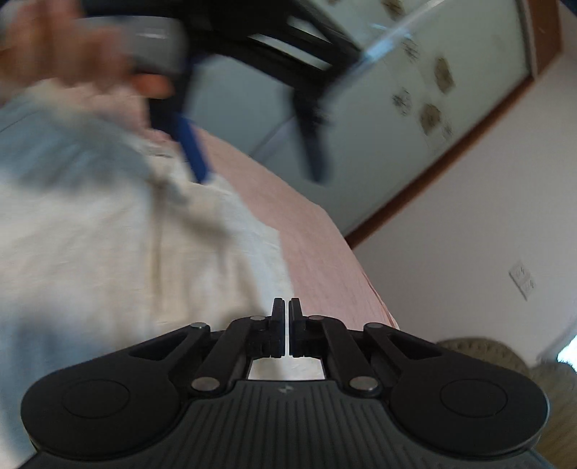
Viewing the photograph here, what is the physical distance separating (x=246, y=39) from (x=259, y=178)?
0.329m

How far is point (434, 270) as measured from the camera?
1239 millimetres

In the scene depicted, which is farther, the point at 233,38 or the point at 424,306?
the point at 424,306

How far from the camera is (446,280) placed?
3.874ft

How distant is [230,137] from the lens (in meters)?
0.830

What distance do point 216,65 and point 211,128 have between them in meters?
0.207

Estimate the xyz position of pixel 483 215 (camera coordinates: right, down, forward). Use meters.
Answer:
(1.018, -0.149, 1.121)

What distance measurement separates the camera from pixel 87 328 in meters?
0.115

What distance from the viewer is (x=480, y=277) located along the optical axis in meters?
1.068

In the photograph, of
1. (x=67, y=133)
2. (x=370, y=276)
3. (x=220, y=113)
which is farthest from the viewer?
(x=370, y=276)

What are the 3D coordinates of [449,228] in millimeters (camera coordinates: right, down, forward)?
(857, -83, 1233)

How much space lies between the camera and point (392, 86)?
2.880 feet

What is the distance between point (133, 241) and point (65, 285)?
69 millimetres

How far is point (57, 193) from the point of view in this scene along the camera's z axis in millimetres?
142

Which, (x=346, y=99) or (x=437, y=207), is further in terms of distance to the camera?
(x=437, y=207)

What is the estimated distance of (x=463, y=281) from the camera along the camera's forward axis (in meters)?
1.121

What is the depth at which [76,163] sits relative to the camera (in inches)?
6.61

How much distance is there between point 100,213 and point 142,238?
0.128 ft

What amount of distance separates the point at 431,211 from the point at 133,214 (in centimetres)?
146.0

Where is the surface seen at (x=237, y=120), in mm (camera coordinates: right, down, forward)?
(-152, -393, 792)

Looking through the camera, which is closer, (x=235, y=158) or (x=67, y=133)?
(x=67, y=133)

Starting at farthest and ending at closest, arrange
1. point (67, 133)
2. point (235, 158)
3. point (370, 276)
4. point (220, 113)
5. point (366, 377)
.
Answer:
point (370, 276) > point (220, 113) > point (235, 158) > point (67, 133) > point (366, 377)

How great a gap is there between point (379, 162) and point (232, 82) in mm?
791
